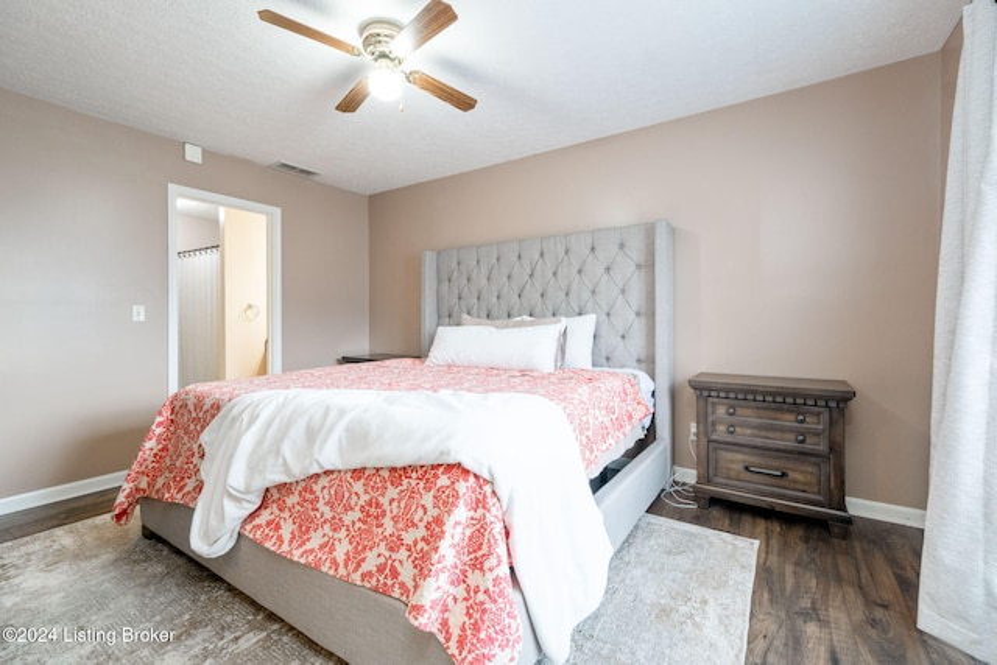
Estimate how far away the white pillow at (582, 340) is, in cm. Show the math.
Edges: (582, 314), (579, 368)
True span ~ 36.0 cm
Apparent span = sqrt((582 - 579)**2 + (368 - 314)**2) = 54 px
Focal length ~ 430 px
Depth = focal length * true span / apparent span = 430 * 36.0 / 54 = 286.7 cm
